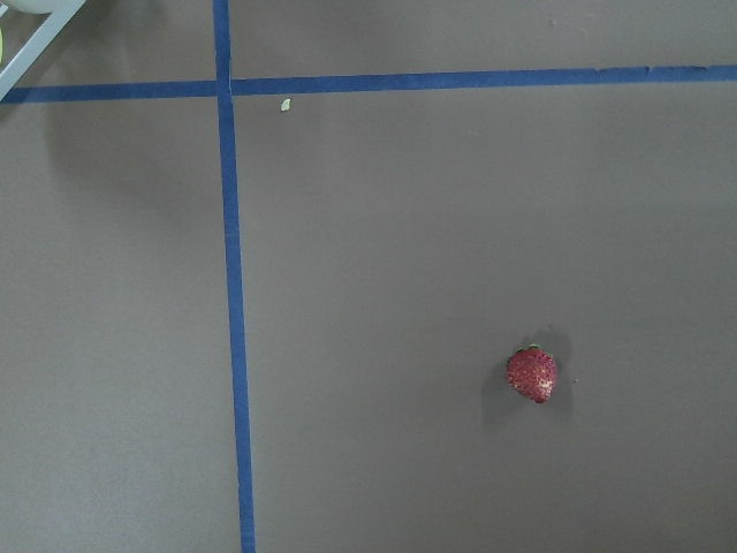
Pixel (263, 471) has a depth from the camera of 0.366 metres.
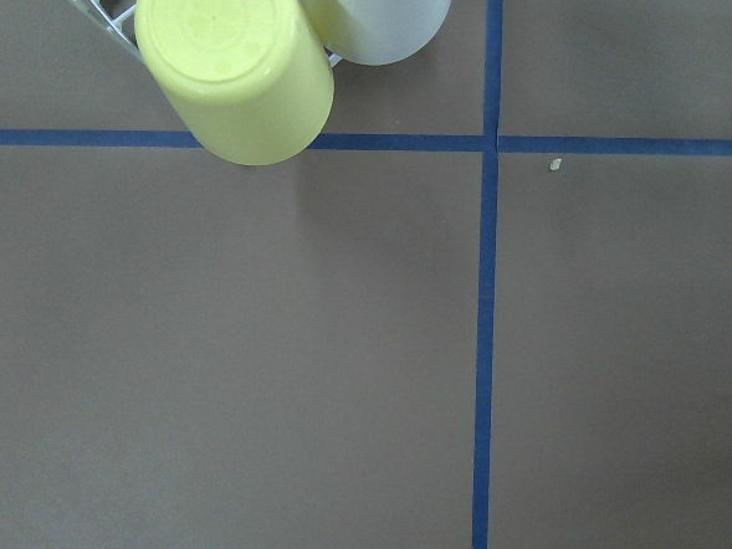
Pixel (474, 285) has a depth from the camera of 0.354 metres.
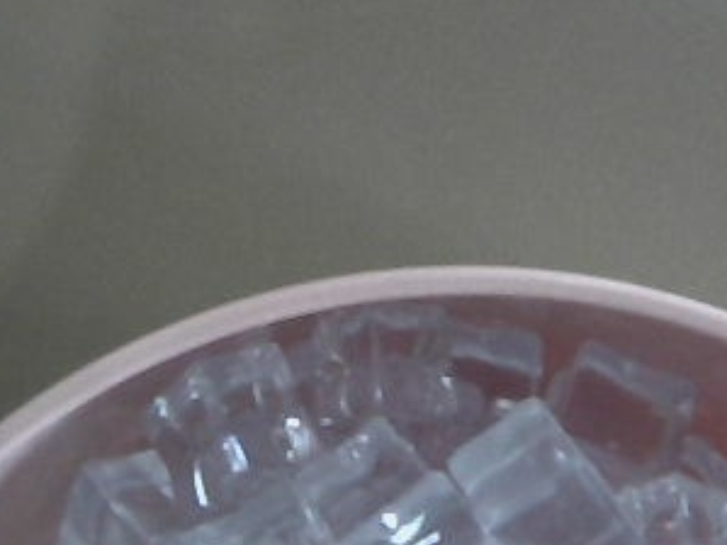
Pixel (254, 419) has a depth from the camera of 0.198 metres.
